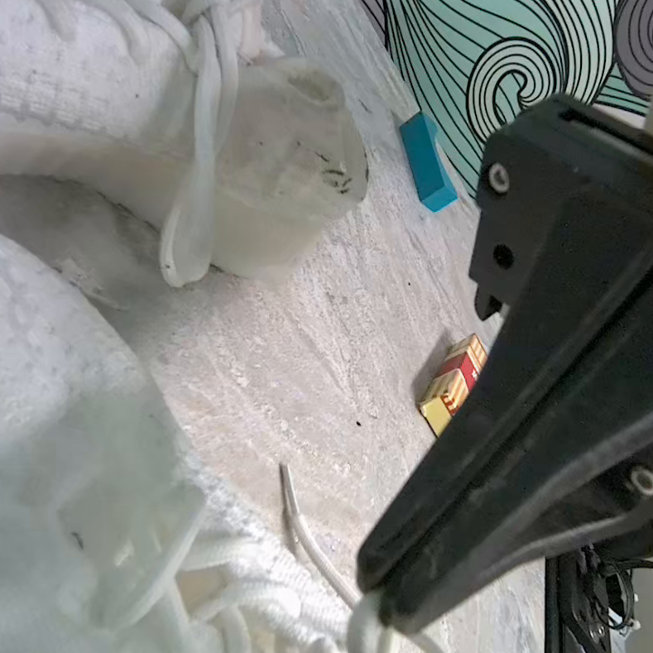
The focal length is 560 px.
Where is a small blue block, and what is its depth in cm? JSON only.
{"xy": [420, 132], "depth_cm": 48.4}
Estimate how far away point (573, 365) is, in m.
0.10
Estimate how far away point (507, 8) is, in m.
0.57
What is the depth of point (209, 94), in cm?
15.8
